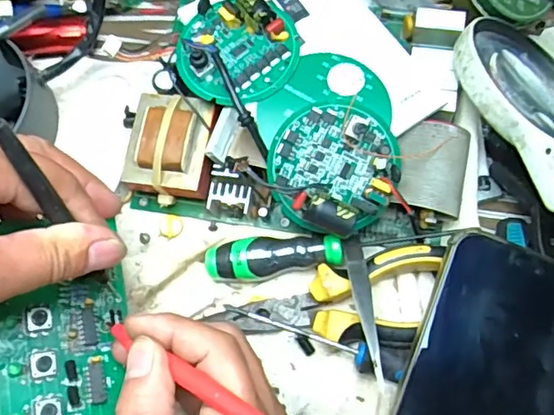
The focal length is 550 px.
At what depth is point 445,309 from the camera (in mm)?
275

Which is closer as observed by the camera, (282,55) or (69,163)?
(69,163)

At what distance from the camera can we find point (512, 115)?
0.941 feet

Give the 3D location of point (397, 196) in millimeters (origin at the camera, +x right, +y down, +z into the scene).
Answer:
(67, -6, 303)

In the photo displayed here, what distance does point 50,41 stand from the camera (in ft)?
1.258

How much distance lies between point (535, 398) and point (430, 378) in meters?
0.051

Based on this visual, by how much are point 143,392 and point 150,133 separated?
152 mm

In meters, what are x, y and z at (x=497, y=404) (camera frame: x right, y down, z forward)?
(0.107, 0.095, 0.264)

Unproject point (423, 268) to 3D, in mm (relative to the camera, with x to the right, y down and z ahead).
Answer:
(84, 35, 313)

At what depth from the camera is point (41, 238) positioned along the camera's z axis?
228 mm

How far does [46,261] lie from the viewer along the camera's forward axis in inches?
8.86

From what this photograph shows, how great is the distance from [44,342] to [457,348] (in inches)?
7.91

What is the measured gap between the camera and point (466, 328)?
0.272 metres

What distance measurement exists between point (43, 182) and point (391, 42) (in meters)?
0.212

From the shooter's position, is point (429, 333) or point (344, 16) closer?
point (429, 333)

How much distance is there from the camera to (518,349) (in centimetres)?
27.0

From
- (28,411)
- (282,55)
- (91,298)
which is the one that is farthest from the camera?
(282,55)

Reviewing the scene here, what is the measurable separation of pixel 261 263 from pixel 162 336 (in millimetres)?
83

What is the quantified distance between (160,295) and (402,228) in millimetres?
148

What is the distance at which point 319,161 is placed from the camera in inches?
11.86

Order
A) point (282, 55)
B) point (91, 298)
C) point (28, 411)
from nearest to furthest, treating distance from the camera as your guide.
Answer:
point (28, 411), point (91, 298), point (282, 55)

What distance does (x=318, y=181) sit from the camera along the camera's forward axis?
30.3 centimetres

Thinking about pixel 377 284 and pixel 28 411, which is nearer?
pixel 28 411
